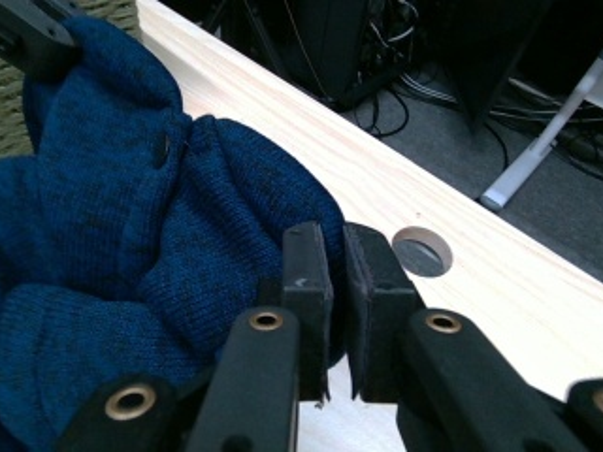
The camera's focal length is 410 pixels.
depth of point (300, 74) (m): 1.6
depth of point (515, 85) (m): 1.8
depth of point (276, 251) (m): 0.1
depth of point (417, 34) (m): 1.7
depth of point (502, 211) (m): 1.4
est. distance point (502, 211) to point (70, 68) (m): 1.4
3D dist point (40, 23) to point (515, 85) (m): 2.0
